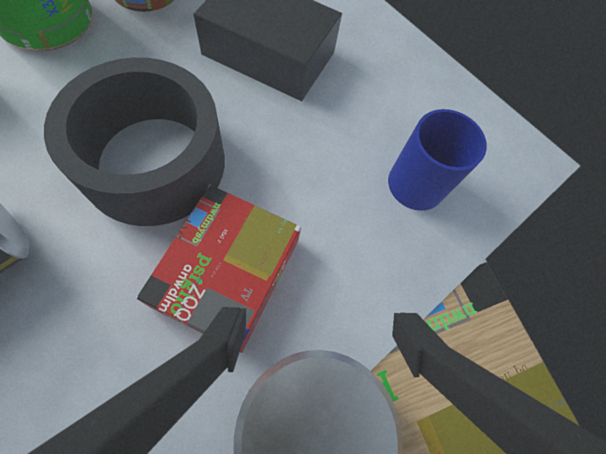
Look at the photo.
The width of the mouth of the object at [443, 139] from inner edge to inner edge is 4.1 cm.
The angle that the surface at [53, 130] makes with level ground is 0 deg.
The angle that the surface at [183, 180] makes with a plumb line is 1 deg.
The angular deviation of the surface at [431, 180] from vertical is 0 deg.
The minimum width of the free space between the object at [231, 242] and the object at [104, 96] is 0.5 cm.
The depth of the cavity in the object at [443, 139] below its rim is 5.4 cm.
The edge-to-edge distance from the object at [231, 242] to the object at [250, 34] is 11.0 cm.
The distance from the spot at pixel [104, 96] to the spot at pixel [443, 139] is 23.0 cm.
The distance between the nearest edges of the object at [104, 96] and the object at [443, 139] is 12.2 cm.
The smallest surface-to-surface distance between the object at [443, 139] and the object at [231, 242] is 8.0 cm.
